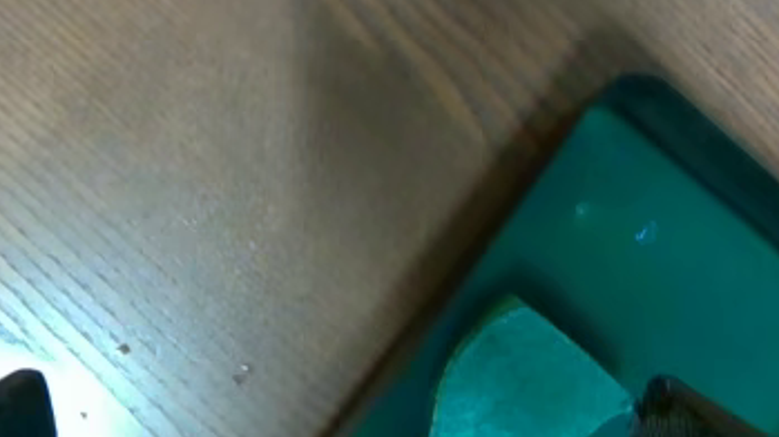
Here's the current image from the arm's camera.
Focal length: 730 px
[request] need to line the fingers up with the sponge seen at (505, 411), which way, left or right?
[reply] Right.
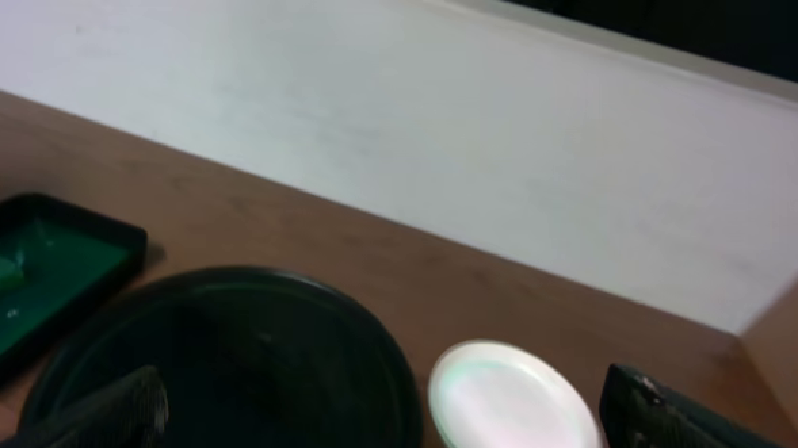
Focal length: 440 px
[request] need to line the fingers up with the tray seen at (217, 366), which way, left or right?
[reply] Left.
